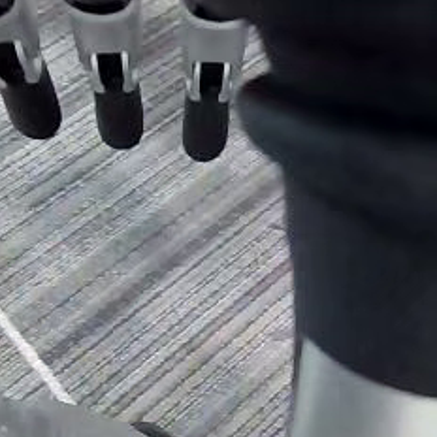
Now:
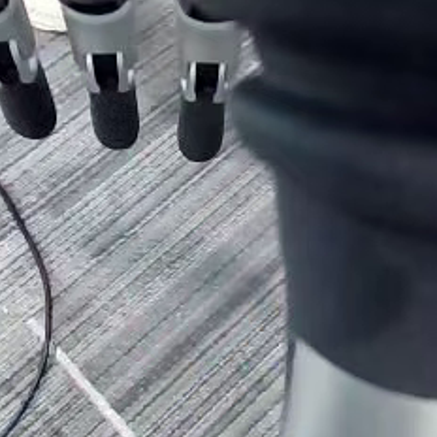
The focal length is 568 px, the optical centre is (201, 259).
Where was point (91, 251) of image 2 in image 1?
[29, 201]
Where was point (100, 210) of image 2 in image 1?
[42, 160]
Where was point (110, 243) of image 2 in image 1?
[50, 195]
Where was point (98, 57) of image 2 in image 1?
on the gripper
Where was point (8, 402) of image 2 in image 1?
out of view
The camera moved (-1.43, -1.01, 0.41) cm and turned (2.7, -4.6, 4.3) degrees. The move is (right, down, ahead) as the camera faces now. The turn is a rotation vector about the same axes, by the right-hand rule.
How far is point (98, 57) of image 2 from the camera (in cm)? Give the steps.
In image 1: it moves with the camera, so can't triangulate
Depth ≈ 18.6 cm
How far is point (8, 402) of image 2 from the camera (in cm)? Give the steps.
In image 1: out of view, so can't triangulate
Depth ≈ 48.5 cm
